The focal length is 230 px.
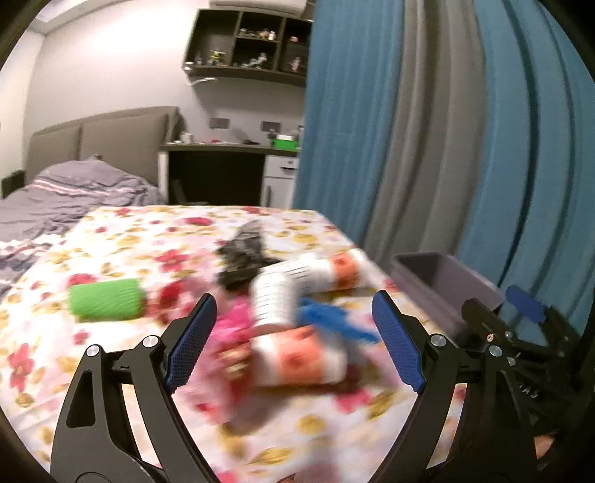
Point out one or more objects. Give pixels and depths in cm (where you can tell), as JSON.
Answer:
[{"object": "flowered bedspread", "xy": [123, 237], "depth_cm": 41.8}, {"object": "black bag", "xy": [242, 260], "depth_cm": 36.5}, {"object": "blue net sleeve", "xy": [334, 319]}]

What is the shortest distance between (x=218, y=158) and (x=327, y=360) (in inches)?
63.09

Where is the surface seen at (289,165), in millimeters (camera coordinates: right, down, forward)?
(-32, -477, 1459)

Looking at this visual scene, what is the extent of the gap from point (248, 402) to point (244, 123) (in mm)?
1994

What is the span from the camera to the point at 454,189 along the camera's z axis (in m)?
0.463

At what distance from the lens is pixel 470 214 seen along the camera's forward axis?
453 millimetres

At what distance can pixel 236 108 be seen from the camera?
5.510 ft

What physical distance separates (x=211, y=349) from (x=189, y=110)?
6.553ft

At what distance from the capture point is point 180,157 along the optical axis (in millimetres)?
1478

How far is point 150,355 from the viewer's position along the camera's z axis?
2.41 inches

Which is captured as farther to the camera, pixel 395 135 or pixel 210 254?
pixel 395 135

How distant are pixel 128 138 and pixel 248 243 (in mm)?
1678

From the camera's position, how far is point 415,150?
0.522 metres

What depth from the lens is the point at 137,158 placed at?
4.332 feet

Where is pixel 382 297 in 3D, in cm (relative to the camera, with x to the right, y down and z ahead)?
(4.3, 3.0, 10.3)

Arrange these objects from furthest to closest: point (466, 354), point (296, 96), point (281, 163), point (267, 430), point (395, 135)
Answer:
point (296, 96) > point (281, 163) > point (395, 135) > point (267, 430) > point (466, 354)

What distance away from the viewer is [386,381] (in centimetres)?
21.4
